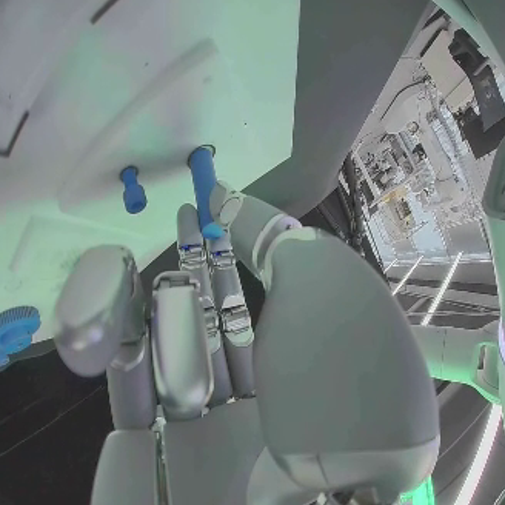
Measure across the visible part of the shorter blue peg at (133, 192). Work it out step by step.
Real size ≈ 2.3 cm
Edge pixels: (128, 167), (137, 212)
Size in the image = √((137 − 128)² + (212 − 167)²) = 46 px
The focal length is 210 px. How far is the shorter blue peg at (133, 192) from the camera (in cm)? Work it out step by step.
Distance from the camera = focal length × real size ÷ size in the image = 210 × 2.3 ÷ 46 = 10.5 cm
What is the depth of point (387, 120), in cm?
208.3
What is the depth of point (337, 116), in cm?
21.0
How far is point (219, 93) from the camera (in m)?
0.102
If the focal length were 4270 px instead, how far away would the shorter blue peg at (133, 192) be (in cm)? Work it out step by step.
Distance from the camera = focal length × real size ÷ size in the image = 4270 × 2.3 ÷ 46 = 213.5 cm
